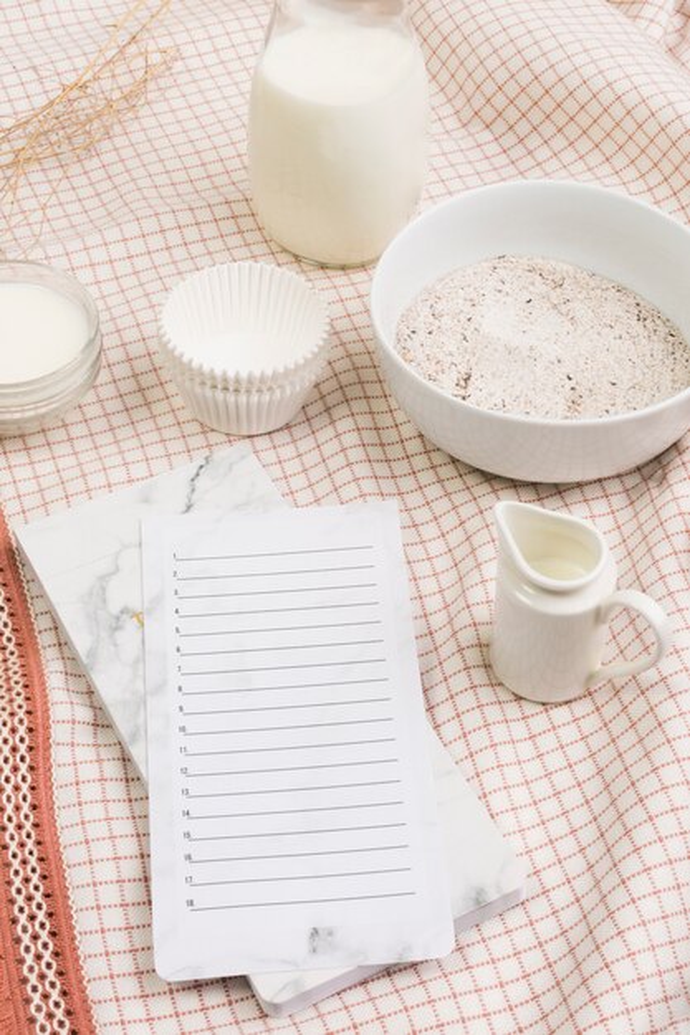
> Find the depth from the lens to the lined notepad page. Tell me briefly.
That's 83.7 centimetres.
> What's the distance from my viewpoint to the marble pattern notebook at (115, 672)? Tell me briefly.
It's 86.3 centimetres away.
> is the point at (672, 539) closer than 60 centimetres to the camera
No
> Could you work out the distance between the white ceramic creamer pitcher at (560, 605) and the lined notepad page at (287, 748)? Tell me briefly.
approx 11.3 centimetres
